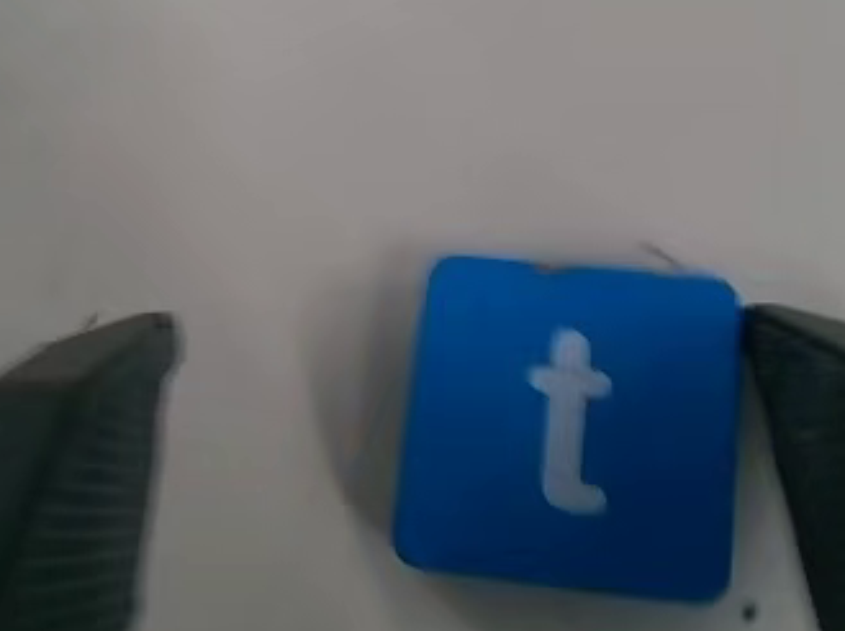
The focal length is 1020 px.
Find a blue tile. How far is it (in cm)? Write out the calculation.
Position in the image: (571, 388)
Opposite edges: (409, 413), (737, 441)
Size in pixels = sqrt((737 - 409)**2 + (441 - 413)**2) = 329 px
Physical size ~ 3.5 cm
Depth = focal length * physical size / size in pixels = 1020 * 3.5 / 329 = 10.9 cm
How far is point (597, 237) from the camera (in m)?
0.13
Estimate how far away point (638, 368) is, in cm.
10.9
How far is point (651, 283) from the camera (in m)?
0.11
